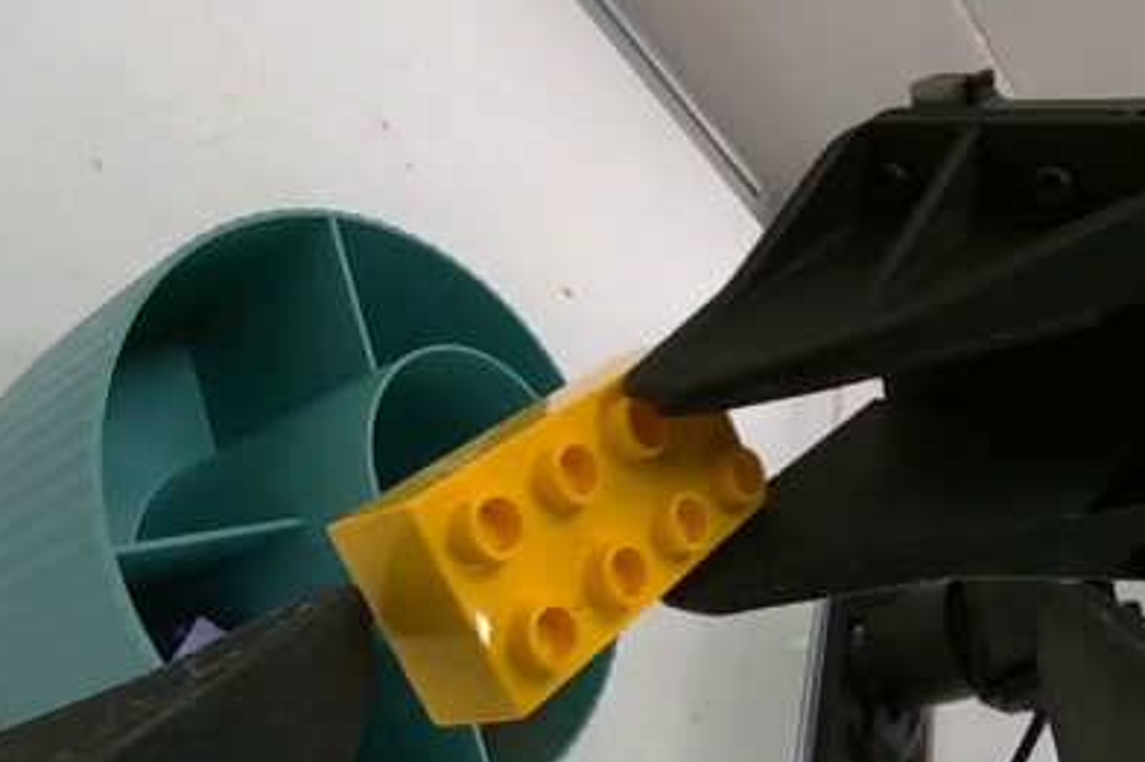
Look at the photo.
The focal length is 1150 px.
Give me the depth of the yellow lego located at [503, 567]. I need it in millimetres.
146 mm.

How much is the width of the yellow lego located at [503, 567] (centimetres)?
3.2 cm.

